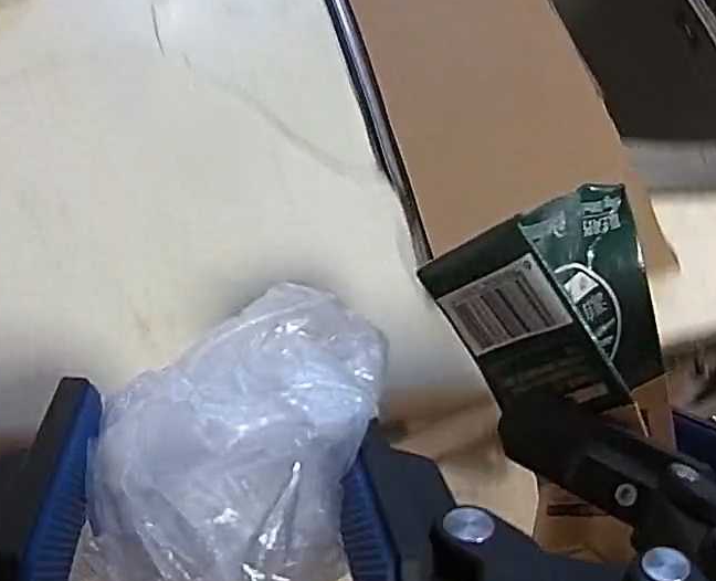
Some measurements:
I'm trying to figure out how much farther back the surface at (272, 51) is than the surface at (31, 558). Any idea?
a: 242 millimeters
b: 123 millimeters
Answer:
a
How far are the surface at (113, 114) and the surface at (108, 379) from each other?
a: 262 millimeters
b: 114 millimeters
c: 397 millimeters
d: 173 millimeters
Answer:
b
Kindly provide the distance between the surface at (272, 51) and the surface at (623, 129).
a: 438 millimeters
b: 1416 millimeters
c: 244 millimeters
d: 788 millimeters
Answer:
c
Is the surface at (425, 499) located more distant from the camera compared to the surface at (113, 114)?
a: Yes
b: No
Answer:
b
